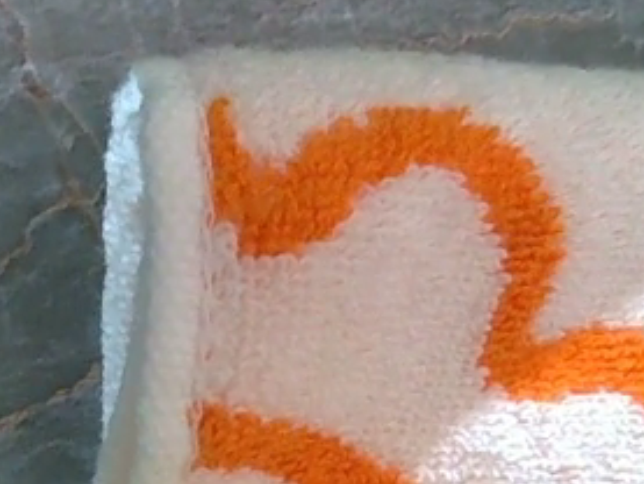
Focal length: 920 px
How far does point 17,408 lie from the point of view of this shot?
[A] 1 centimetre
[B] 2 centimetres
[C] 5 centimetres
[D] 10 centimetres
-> [D]
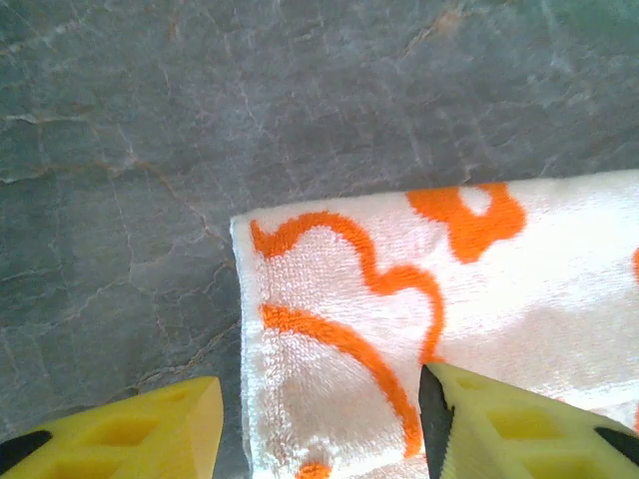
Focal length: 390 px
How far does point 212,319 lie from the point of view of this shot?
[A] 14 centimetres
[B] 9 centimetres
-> [A]
